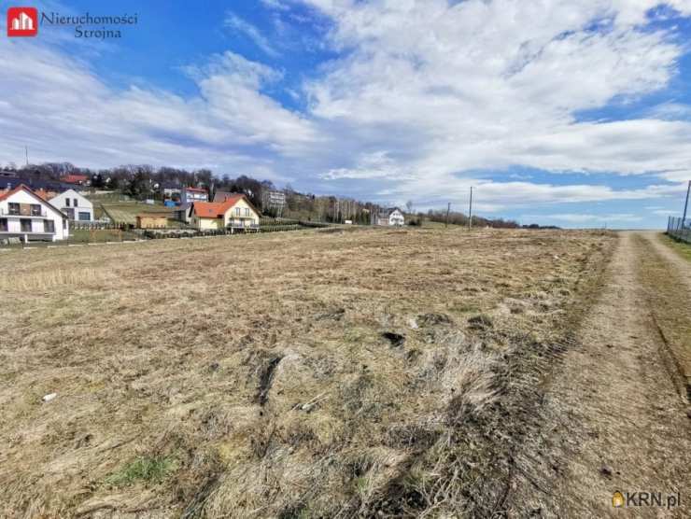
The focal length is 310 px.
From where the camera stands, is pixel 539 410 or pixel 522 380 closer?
pixel 539 410

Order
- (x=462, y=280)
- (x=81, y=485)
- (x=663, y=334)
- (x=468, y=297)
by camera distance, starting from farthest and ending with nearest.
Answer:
(x=462, y=280) → (x=468, y=297) → (x=663, y=334) → (x=81, y=485)

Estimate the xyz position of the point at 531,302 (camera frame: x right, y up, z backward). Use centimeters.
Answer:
(446, -104, -737)

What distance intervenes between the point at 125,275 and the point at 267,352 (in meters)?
12.0

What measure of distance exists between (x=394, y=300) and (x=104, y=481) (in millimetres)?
6452

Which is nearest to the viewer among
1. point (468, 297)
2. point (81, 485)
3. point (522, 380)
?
point (81, 485)

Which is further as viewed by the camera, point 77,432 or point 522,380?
point 522,380

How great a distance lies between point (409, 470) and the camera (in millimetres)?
2604

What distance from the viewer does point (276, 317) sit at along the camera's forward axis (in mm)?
7020

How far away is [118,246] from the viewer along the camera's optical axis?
30375mm

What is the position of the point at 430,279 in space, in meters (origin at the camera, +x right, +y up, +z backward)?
(2.95, -0.69, -10.61)

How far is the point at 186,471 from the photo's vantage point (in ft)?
8.91

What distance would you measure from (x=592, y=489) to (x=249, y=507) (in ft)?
8.48

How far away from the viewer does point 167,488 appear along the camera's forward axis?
254 centimetres

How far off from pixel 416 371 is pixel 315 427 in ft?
5.65

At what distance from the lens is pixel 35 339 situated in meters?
6.18

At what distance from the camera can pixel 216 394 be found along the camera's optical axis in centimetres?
393

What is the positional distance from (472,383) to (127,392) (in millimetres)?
4503

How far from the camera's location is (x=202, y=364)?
4.80 m

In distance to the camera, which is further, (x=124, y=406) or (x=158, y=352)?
(x=158, y=352)

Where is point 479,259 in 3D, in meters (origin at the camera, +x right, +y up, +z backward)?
(6.50, -0.02, -14.94)

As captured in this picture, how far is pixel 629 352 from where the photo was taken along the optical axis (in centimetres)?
465

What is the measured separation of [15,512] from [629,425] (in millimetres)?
5371
